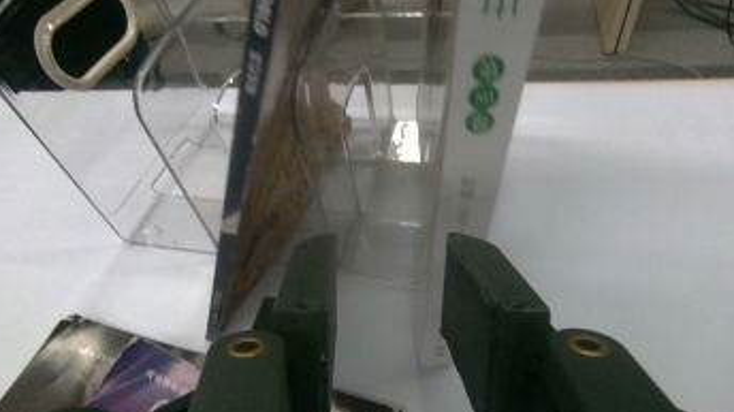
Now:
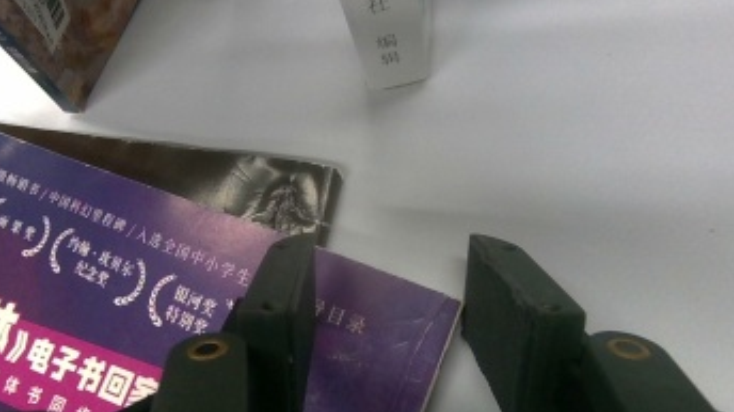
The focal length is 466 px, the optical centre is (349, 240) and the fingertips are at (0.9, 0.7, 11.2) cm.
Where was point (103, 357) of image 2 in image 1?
out of view
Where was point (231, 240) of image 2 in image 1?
out of view
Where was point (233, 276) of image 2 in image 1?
out of view
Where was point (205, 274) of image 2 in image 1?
out of view
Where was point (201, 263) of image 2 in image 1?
out of view
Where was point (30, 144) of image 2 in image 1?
[191, 363]
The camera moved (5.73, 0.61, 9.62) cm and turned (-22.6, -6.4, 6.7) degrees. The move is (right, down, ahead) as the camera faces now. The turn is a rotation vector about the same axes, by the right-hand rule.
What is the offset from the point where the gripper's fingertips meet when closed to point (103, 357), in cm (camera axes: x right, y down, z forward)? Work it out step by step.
Match in image 1: out of view, so can't triangulate
Estimated depth ≈ 12.5 cm
Right of the camera = (x - centre x) * depth / focal length = (103 - 349) * 12.5 / 466 = -6.6 cm
Down from the camera = (y - centre y) * depth / focal length = (357 - 240) * 12.5 / 466 = 3.1 cm
Offset = (right, down, depth) - fingertips = (-6.6, 3.1, 12.5) - (0.9, 0.7, 11.2) = (-7.5, 2.4, 1.3) cm
Between the fingers? no
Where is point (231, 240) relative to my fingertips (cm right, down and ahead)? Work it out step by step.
Match in image 1: out of view, so can't triangulate
Estimated depth ≈ 12.2 cm
Right of the camera = (x - centre x) * depth / focal length = (231 - 349) * 12.2 / 466 = -3.1 cm
Down from the camera = (y - centre y) * depth / focal length = (240 - 240) * 12.2 / 466 = 0.0 cm
Offset = (right, down, depth) - fingertips = (-3.1, 0.0, 12.2) - (0.9, 0.7, 11.2) = (-4.0, -0.7, 1.0) cm
Between the fingers? maybe
